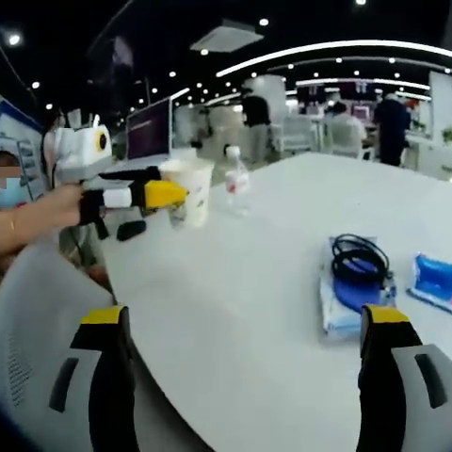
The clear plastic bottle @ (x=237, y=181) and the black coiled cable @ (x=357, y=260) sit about 0.320 metres from each other.
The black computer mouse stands 0.031 metres high.
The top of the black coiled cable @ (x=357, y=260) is 0.028 metres above the table.
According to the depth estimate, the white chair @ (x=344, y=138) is 2.027 metres from the camera.
